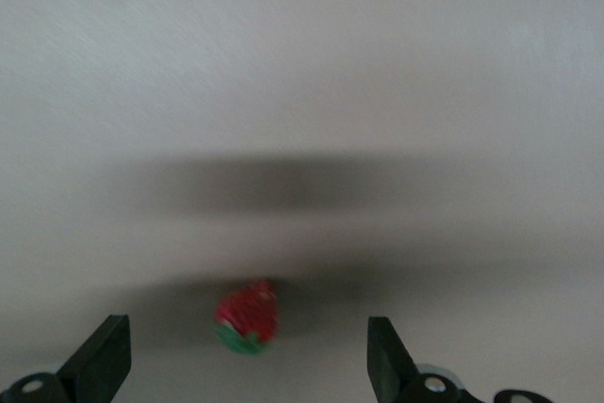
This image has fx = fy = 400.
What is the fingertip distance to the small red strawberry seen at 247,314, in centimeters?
approximately 3.3 centimeters
